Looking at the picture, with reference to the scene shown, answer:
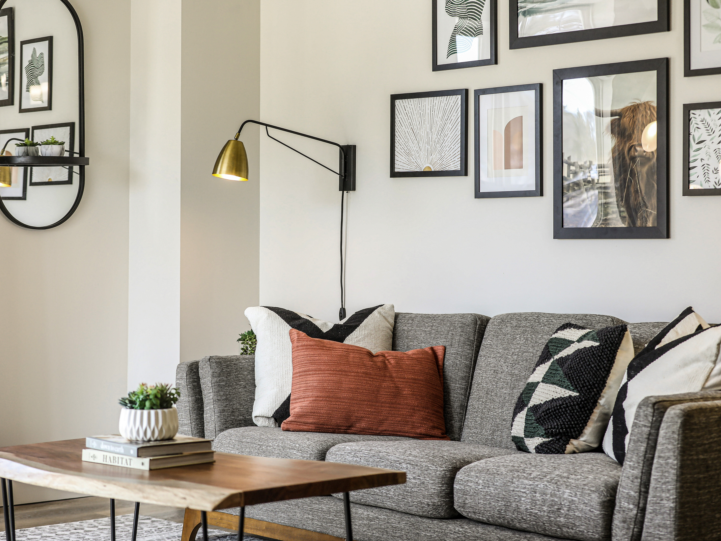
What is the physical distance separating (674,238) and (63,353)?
2623 mm

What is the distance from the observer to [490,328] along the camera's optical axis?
3.08 meters

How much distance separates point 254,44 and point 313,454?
2.30 meters

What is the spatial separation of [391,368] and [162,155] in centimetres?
161

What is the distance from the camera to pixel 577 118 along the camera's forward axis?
3227mm

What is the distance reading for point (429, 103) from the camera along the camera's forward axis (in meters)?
3.59

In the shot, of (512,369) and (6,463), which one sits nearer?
(6,463)

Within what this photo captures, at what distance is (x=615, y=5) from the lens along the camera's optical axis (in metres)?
3.15

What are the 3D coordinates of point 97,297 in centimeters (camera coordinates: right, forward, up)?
(-123, 381, -12)

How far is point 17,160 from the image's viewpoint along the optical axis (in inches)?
134

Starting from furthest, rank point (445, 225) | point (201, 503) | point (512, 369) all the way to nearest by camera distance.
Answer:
point (445, 225) → point (512, 369) → point (201, 503)

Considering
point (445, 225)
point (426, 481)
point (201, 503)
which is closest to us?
point (201, 503)

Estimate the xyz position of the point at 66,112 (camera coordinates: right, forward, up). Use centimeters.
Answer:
(-133, 370, 72)

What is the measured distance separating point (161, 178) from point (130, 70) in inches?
22.7

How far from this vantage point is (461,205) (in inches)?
138

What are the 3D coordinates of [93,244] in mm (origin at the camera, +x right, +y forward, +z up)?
(-1246, 3808, 123)

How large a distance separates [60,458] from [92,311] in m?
1.86

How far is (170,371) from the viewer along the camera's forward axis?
376 cm

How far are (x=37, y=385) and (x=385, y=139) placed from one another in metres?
1.89

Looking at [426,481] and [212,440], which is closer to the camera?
[426,481]

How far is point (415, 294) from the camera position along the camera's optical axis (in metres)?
3.62

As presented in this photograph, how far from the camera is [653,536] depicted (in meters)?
1.90

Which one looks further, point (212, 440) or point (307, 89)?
point (307, 89)
